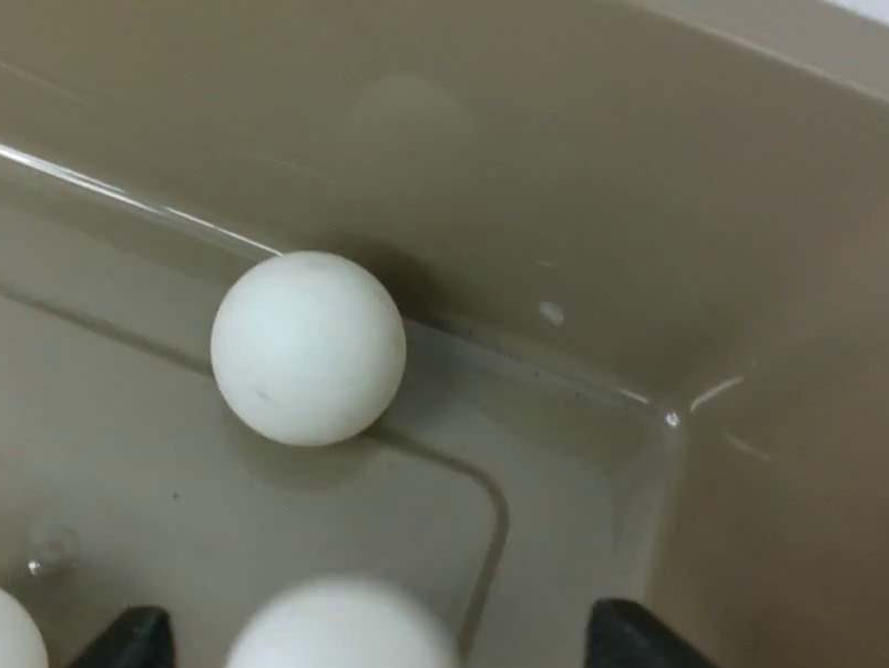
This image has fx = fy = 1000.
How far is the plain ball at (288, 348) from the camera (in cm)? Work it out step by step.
Actual span ≈ 4.1 cm
Endpoints: (211, 348), (406, 348)
Span in the image = 406 - 211 = 195 px
Distance from the camera = focal length × actual span / span in the image = 1000 × 4.1 / 195 = 21.0 cm
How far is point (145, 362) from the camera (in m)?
0.230
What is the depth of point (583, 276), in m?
0.220
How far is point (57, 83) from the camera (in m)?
0.230
